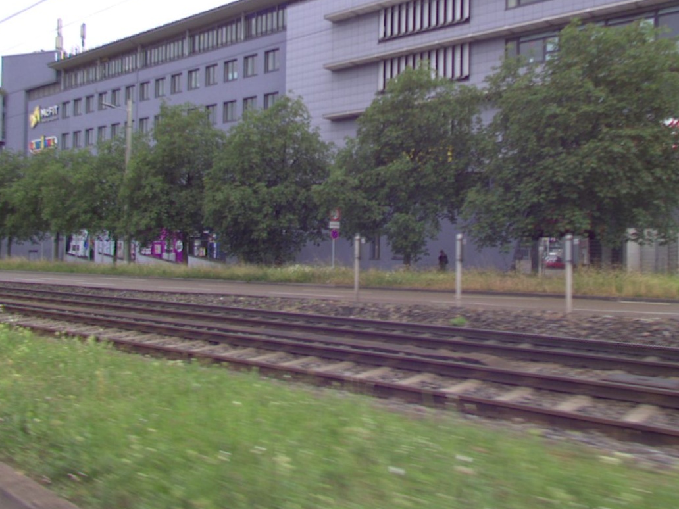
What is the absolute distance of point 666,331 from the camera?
33.2ft

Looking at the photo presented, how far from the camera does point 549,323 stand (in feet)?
37.1

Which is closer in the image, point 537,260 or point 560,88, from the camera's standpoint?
point 560,88

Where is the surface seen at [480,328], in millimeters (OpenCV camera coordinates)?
(2450, 1237, 11300)

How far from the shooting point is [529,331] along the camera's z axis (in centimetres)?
1070

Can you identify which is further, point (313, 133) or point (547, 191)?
point (313, 133)

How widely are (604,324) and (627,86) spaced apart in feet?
50.3

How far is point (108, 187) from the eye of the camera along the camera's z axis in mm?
42923

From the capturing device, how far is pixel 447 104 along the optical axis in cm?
2968

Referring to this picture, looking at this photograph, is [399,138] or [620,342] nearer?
[620,342]

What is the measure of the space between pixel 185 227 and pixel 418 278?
1829cm

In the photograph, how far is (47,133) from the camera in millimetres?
78620

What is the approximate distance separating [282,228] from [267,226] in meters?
0.80

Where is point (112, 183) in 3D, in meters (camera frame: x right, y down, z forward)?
(-14.52, -4.48, 43.03)

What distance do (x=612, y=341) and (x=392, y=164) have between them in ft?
67.6

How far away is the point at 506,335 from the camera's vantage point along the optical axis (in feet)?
36.1

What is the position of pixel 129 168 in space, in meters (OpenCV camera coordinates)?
(-12.74, -5.14, 40.71)

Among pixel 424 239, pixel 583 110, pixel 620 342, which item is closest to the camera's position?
pixel 620 342

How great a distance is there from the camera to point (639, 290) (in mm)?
21103

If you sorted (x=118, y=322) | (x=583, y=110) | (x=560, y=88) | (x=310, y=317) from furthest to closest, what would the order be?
(x=560, y=88)
(x=583, y=110)
(x=310, y=317)
(x=118, y=322)

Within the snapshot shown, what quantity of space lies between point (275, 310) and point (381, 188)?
15.2 meters

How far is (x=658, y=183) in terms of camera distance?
76.1 ft

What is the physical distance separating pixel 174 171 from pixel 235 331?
3200 centimetres
